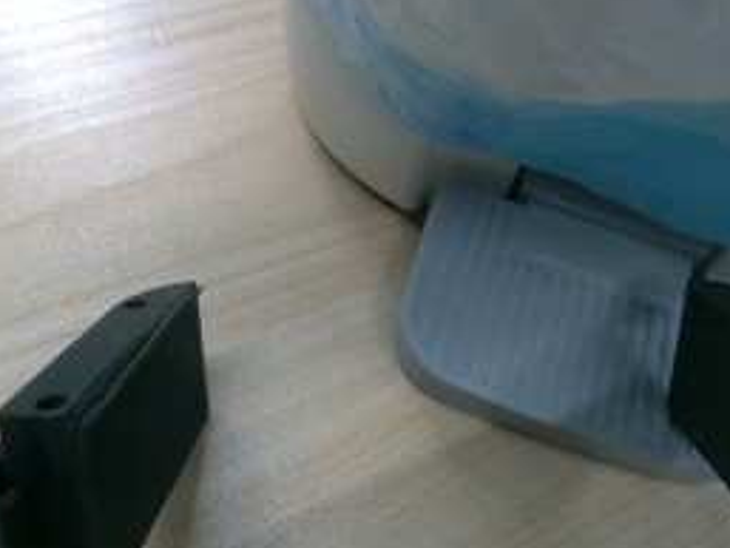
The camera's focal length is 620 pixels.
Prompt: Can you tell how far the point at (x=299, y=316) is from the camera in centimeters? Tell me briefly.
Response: 11.7 centimeters from the camera.

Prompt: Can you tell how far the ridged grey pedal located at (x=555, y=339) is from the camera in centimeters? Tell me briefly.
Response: 10.2 centimeters from the camera.

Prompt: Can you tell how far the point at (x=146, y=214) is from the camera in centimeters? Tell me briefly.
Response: 12.5 centimeters from the camera.

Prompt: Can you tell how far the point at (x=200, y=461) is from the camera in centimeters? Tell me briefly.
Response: 10.1 centimeters from the camera.

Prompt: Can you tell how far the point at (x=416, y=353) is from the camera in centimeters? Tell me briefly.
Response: 10.6 centimeters from the camera.

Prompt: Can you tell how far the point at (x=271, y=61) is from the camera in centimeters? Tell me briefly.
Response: 15.3 centimeters from the camera.

